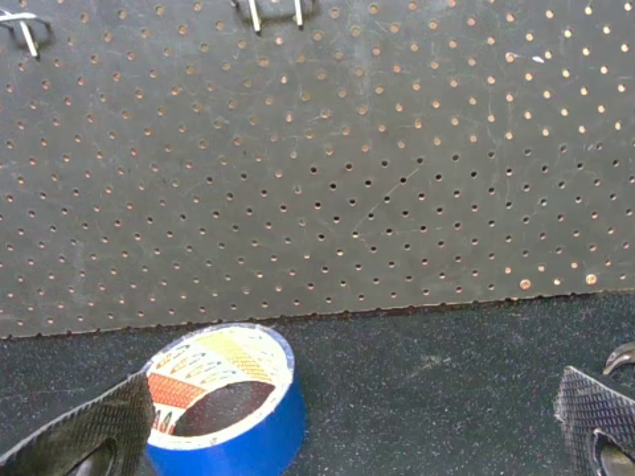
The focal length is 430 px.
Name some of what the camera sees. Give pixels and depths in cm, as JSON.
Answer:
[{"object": "counter", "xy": [463, 357], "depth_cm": 29.2}]

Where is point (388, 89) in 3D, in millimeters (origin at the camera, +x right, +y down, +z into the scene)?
(49, -101, 292)

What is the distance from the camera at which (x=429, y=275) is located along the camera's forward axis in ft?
1.082

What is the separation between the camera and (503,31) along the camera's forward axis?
0.898 feet

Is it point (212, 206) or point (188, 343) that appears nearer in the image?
point (188, 343)

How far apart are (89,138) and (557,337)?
0.366 metres

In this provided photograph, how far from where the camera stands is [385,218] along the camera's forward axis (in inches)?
12.59

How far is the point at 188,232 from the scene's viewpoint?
34.0 centimetres

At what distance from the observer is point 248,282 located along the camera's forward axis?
0.348 metres

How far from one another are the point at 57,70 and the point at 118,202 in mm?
97

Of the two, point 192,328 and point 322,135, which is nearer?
point 322,135

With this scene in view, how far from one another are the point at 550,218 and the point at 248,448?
0.837 ft

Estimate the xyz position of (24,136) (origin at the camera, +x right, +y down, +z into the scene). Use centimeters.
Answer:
(-21.1, -7.3, 33.1)

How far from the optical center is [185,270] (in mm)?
351

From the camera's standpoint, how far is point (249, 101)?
30.5 cm

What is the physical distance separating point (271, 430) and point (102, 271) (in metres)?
0.211

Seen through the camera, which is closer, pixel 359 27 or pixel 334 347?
pixel 359 27

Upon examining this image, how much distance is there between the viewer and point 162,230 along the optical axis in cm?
34.2
